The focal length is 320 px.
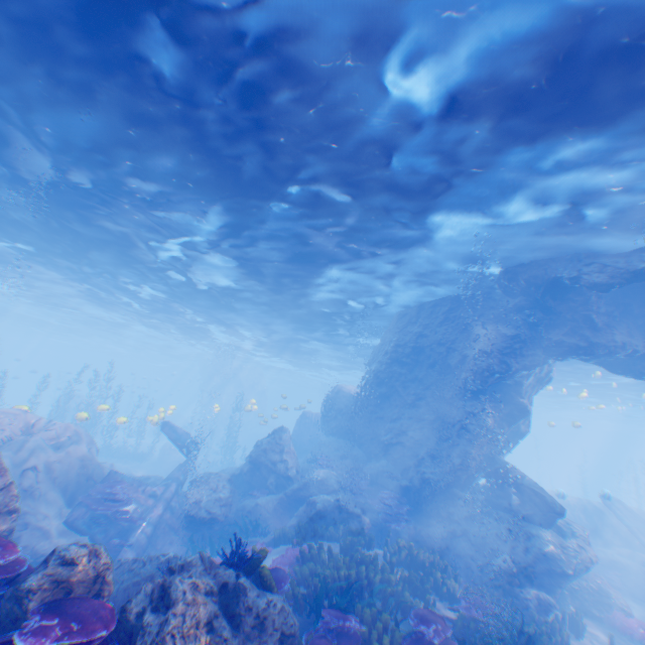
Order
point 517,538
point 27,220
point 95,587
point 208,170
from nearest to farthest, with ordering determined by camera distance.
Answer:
point 95,587, point 208,170, point 517,538, point 27,220

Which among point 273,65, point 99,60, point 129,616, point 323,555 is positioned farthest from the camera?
point 323,555

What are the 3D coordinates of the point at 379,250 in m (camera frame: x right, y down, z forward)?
(2.34, -2.96, 13.23)

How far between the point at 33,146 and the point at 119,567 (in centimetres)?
1243

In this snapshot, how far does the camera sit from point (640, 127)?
22.7ft

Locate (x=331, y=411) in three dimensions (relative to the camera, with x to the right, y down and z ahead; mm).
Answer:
(580, 6041, 21844)

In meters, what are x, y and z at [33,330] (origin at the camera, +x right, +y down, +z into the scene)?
(-45.77, 1.20, 51.12)

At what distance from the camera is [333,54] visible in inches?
254

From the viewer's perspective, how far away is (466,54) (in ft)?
20.1

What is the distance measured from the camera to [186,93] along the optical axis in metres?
7.73

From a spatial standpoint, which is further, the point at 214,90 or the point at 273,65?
the point at 214,90

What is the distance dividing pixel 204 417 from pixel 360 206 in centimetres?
5078

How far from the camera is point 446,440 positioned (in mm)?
15039

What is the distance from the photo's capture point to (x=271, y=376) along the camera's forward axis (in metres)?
64.7

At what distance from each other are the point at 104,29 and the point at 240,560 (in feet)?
34.8

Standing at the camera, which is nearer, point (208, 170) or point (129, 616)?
point (129, 616)

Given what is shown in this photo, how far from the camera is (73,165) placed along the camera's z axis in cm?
1095

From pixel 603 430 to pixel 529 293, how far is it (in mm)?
82944

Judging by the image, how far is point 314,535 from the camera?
38.5 ft

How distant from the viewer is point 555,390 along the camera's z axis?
117 feet

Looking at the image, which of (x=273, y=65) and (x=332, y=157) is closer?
(x=273, y=65)

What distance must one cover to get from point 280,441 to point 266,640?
43.3ft

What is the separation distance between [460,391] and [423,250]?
23.7 feet
